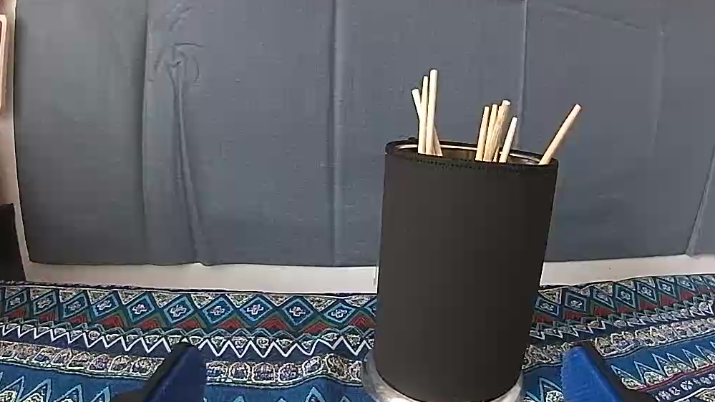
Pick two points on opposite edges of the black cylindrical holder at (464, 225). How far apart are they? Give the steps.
Physical size ≈ 9.7 cm
Edge pixels: (378, 276), (537, 291)
Apparent size = sqrt((537 - 378)^2 + (291 - 276)^2) = 160 px
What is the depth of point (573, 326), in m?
0.384
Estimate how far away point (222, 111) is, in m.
0.409
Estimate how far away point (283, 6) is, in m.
0.388
